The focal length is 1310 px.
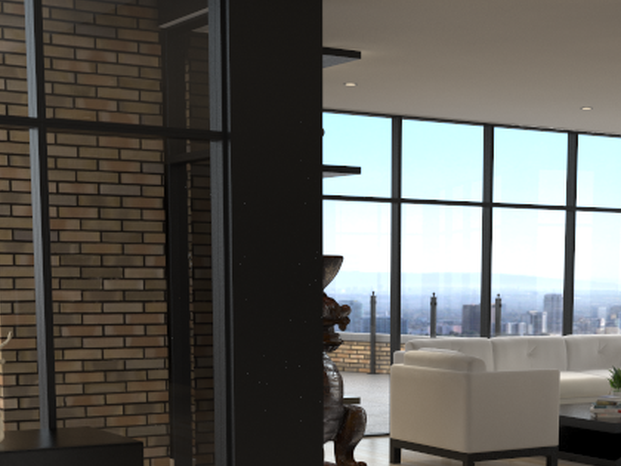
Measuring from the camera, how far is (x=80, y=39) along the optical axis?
599 centimetres

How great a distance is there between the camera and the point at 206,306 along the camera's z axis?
6233mm

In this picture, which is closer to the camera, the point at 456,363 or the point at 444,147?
the point at 456,363

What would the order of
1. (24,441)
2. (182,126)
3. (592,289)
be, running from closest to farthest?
(24,441) → (182,126) → (592,289)

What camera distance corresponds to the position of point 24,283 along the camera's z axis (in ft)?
19.1

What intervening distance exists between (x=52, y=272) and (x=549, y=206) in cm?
722

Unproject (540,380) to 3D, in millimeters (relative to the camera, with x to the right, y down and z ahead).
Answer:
(1617, 1021, 9106)

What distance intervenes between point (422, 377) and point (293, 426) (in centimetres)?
309

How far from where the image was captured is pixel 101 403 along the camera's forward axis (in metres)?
5.96

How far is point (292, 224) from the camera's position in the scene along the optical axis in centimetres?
635

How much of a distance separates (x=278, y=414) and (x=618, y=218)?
727 centimetres

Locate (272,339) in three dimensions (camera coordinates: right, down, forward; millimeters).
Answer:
(-181, 505, 6282)

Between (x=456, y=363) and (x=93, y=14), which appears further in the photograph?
(x=456, y=363)

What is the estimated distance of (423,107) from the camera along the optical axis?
35.8ft

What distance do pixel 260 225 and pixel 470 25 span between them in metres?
1.89

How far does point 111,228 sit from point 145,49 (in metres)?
0.81

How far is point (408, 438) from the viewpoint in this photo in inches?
371

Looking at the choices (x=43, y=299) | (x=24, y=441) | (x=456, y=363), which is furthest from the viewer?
(x=456, y=363)

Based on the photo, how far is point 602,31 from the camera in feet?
24.4

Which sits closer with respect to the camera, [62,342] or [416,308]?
[62,342]

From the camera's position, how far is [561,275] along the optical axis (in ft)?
40.7

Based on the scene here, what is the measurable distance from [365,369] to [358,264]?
0.90 metres

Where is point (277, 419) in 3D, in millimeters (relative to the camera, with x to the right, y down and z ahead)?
(-165, 889, 6283)
